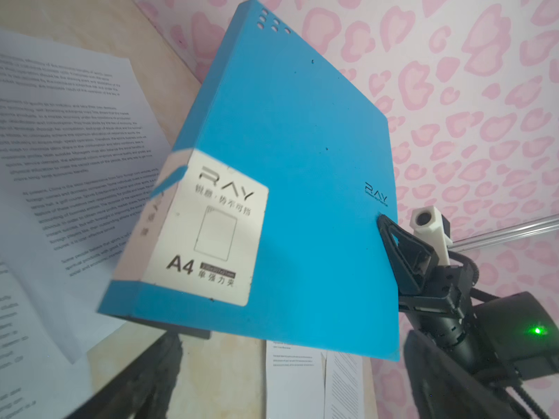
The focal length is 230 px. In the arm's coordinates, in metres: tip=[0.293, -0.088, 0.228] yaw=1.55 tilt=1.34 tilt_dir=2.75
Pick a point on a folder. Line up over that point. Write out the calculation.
Folder: at (299, 182)
Going straight down, the gripper lands at: (52, 379)
Gap right in the image ≈ 0.036 m
Gap up in the image ≈ 0.123 m
Image right, in the arm's axes = (cos(yaw), sin(yaw)) = (cos(1.55), sin(1.55)) = (0.021, 1.000)
Image up, in the arm's axes = (-sin(yaw), cos(yaw)) = (-1.000, 0.021)
Move = gap right · image right + gap up · image up = 0.036 · (0.021, 1.000) + 0.123 · (-1.000, 0.021) = (-0.122, 0.039) m
Goal = tip + move = (0.293, -0.088) + (-0.122, 0.039) = (0.171, -0.049) m
Distance to move = √((-0.122)² + 0.039²) = 0.128 m
Lined up before the move (within 0.02 m)? 0.128 ≥ 0.02, so no
